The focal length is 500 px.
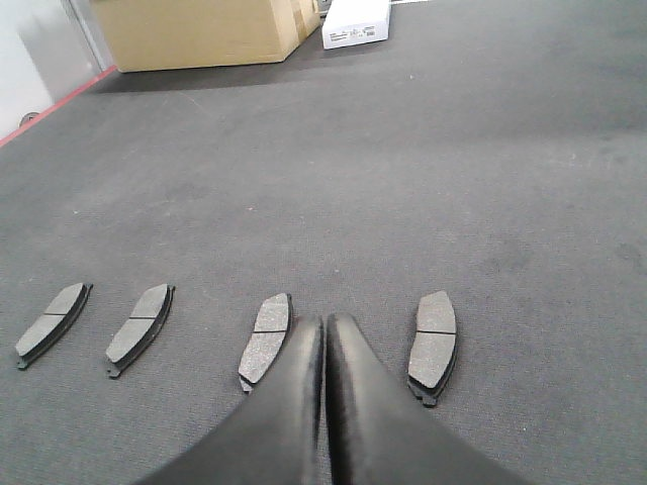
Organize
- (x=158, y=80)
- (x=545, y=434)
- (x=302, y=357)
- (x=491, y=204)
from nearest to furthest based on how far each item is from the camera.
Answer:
(x=302, y=357)
(x=545, y=434)
(x=491, y=204)
(x=158, y=80)

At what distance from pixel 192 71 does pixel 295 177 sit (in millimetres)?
625

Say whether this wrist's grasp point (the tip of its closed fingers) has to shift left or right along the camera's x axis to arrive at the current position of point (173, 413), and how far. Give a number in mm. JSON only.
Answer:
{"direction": "left", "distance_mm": 126}

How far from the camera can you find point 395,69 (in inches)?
36.96

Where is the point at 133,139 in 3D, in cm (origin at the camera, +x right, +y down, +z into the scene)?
(-34.2, -15.4, 91.4)

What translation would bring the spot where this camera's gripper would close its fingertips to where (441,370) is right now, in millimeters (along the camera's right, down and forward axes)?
(91, 83, 267)

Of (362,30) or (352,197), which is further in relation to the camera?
(362,30)

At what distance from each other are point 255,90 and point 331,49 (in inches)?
8.62

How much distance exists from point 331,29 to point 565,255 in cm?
78.1

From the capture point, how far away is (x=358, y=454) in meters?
0.066

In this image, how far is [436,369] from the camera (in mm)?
388

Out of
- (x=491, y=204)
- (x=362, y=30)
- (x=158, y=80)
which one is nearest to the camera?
(x=491, y=204)

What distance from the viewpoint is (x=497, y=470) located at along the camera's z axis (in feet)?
0.198

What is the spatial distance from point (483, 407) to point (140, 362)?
1.018 ft

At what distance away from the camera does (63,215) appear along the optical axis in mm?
736

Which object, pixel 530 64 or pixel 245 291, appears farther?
pixel 530 64

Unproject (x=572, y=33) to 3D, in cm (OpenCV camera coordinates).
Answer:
(44.9, -34.3, 90.7)

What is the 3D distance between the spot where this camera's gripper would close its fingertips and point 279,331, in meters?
0.345

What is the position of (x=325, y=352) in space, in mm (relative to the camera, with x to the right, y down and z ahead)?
(1, 28, 110)

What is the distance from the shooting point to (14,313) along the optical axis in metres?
0.575

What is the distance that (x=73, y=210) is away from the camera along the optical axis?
744 mm

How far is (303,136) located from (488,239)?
372mm

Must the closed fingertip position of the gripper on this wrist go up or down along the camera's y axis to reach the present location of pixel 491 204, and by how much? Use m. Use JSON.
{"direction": "up", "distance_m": 0.052}

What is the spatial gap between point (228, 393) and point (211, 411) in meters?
0.020

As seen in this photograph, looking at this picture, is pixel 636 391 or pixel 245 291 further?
pixel 245 291

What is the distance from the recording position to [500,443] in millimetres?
349

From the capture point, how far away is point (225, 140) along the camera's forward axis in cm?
83.4
